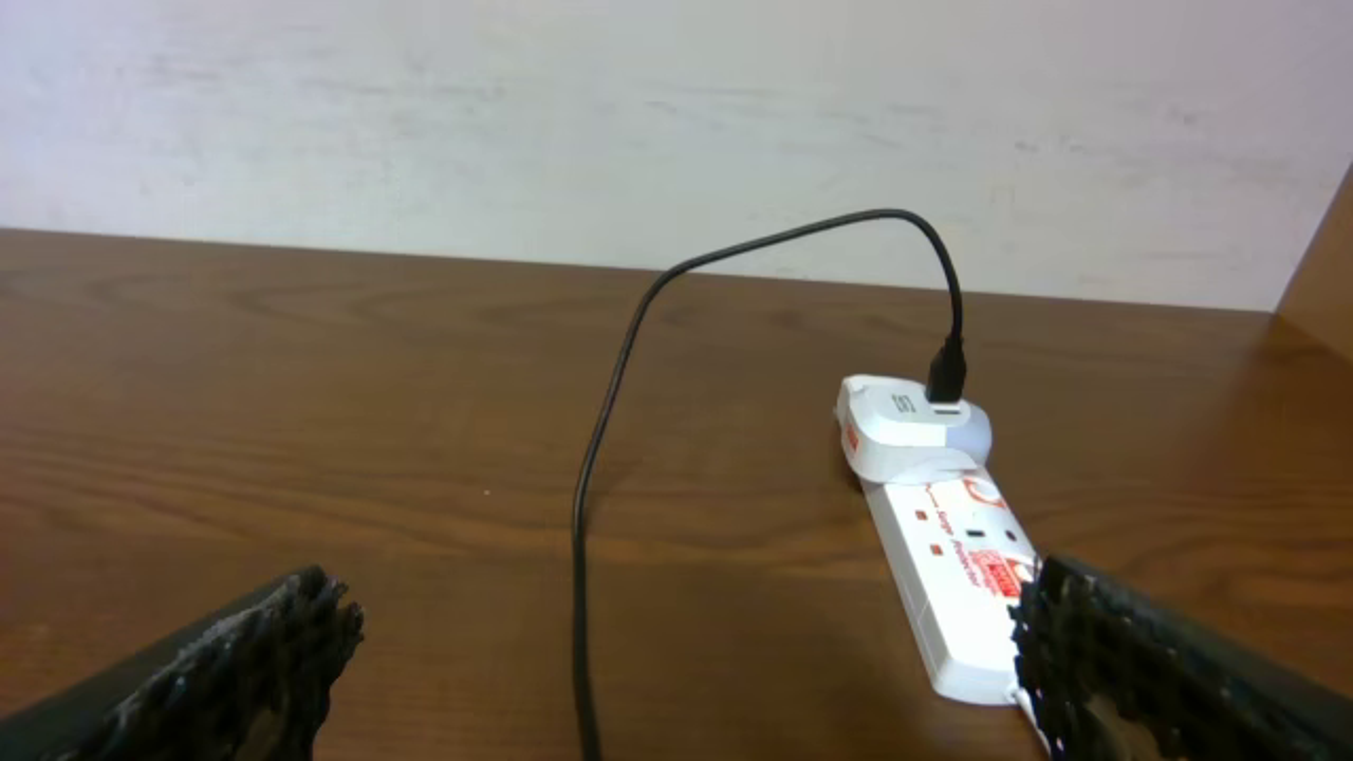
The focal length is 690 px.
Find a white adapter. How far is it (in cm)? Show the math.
Pixel: (914, 442)
Edge pixels: (894, 378), (1016, 701)
Size in pixels = √((1016 − 894)² + (701 − 378)²) = 345 px
Real size ≈ 15.7 cm
Distance = focal length × real size / size in pixels = 690 × 15.7 / 345 = 31.4 cm
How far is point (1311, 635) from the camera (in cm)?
29.1
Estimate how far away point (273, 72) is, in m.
0.538
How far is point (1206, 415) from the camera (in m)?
0.434
